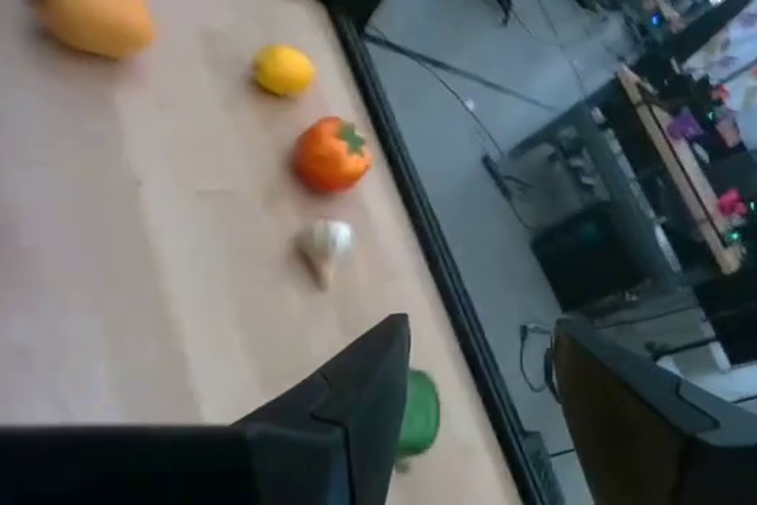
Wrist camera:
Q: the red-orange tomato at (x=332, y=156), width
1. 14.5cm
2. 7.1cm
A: 2. 7.1cm
